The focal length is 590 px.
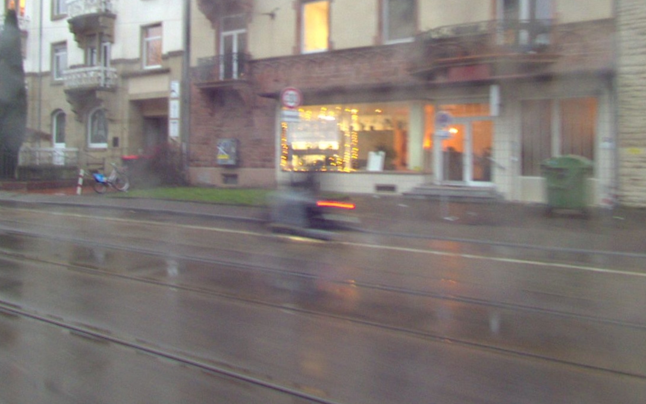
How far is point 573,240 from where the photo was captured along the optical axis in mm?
12286

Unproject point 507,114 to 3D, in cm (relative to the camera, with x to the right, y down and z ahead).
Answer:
(554, -258, 1830)

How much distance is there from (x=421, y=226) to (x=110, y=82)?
2301 cm

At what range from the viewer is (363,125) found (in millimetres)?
24479

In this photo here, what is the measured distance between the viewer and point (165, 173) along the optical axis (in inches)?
944

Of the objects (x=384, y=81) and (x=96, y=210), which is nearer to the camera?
(x=96, y=210)

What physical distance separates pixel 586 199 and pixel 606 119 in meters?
3.91

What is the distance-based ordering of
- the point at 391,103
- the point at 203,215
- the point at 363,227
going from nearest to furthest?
the point at 363,227, the point at 203,215, the point at 391,103

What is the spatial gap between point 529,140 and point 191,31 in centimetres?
1471

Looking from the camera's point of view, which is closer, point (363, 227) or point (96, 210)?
point (363, 227)

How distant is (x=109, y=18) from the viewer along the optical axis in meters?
26.8

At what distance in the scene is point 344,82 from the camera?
833 inches

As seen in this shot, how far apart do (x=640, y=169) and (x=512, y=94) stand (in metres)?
3.88

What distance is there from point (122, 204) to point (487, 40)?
12287 millimetres

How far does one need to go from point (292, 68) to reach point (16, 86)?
11974 mm

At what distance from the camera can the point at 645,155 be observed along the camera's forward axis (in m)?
16.6

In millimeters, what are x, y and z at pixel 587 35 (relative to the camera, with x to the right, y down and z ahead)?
(7407, -4578, 17040)

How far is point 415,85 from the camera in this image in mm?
18742

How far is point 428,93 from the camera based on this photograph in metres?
19.5

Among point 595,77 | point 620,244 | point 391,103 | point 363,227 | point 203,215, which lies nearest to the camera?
point 363,227

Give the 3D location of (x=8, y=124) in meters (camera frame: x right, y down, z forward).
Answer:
(-13.18, -3.14, 23.70)

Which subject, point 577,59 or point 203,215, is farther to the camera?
point 577,59

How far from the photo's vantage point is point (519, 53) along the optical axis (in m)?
19.6
